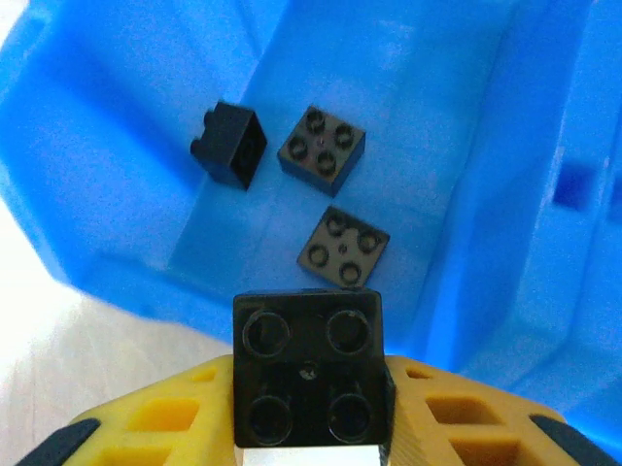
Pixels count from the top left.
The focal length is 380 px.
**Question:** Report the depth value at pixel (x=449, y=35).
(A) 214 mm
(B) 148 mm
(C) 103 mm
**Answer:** A

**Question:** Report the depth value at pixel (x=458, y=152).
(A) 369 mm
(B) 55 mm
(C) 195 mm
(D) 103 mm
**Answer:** C

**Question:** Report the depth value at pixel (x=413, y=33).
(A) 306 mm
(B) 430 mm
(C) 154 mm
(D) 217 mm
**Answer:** D

